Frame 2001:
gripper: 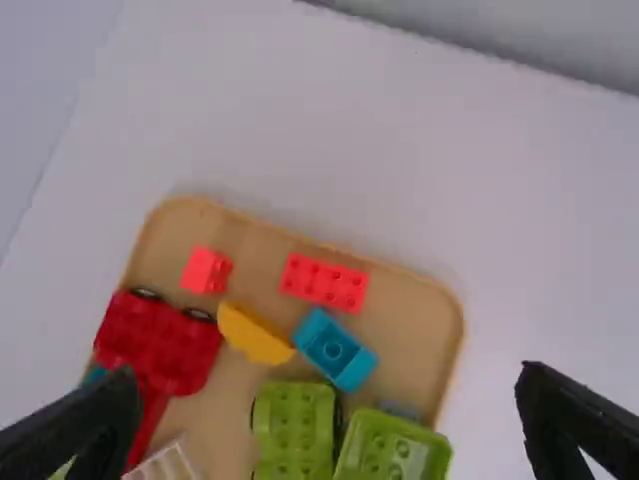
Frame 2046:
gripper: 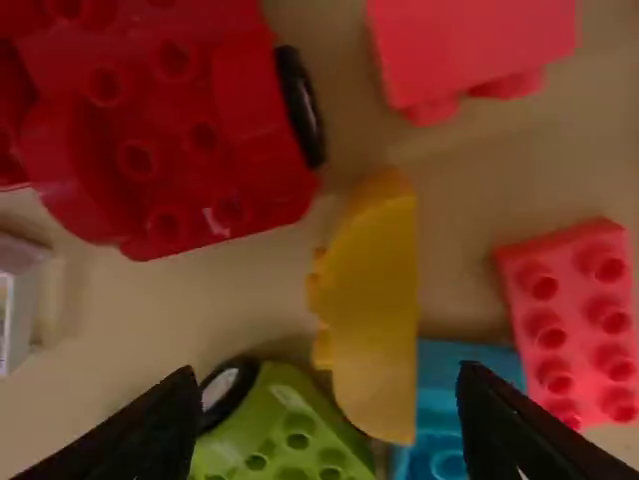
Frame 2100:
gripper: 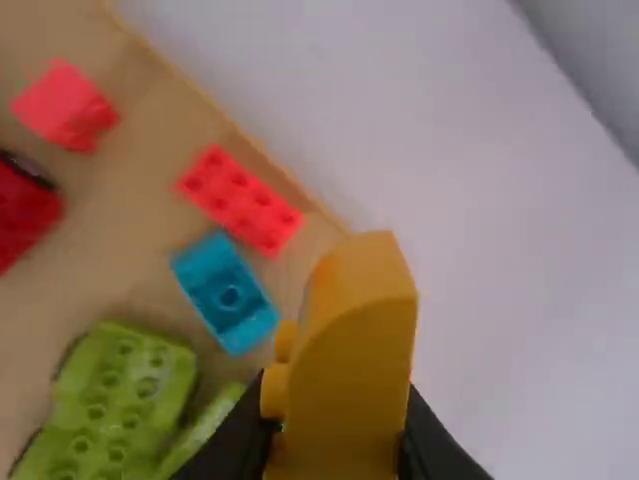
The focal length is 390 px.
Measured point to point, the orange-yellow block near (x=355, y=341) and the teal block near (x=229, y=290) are 15.3cm apart.
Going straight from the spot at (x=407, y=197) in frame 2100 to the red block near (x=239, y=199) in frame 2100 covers 10.5cm.
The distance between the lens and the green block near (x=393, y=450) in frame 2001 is 25.3cm.
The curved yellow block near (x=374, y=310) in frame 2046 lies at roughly 8.8cm from the camera.
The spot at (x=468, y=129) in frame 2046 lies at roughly 10.2cm from the camera.
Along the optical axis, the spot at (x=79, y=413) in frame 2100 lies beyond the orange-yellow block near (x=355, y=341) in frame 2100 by 12.1cm.
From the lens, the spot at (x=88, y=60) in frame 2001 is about 36.2cm away.
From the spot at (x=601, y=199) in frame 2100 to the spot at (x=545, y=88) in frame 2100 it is 9.1cm.
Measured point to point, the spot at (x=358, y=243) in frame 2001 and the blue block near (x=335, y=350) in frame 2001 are 8.5cm apart.
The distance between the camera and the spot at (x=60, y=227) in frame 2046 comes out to 11.9cm.
